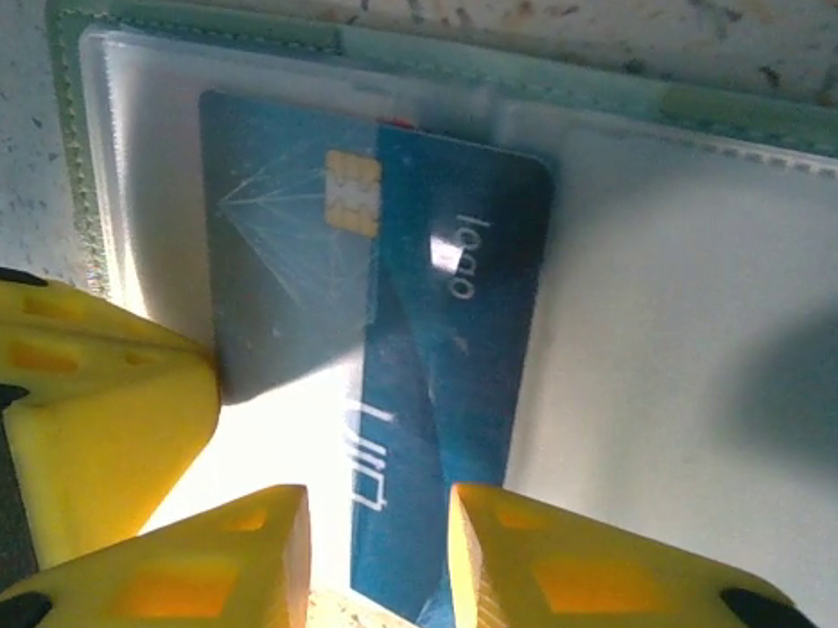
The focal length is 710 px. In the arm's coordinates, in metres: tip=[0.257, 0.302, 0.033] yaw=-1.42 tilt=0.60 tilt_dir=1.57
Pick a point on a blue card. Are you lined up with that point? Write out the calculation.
Blue card: at (379, 243)
Spot straight below the gripper: (440, 454)
Error right in the picture ≈ -0.009 m
Error up in the picture ≈ 0.033 m
Picture right, in the arm's axes = (cos(yaw), sin(yaw)) = (cos(-1.42), sin(-1.42)) = (0.150, -0.989)
Picture up, in the arm's axes = (-sin(yaw), cos(yaw)) = (0.989, 0.150)
Move = error right · picture right + error up · picture up = -0.009 · (0.150, -0.989) + 0.033 · (0.989, 0.150) = (0.031, 0.014) m
Goal = tip + move = (0.257, 0.302) + (0.031, 0.014) = (0.288, 0.316) m
Length of the move = √(0.031² + 0.014²) = 0.034 m
Lined up (within 0.02 m)? 0.034 ≥ 0.02, so no
